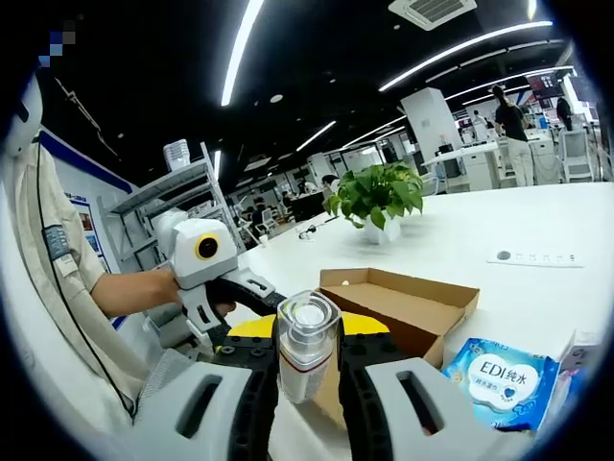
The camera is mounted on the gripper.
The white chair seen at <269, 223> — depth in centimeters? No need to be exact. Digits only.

565

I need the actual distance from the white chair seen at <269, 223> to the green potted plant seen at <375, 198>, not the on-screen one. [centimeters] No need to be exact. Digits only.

518

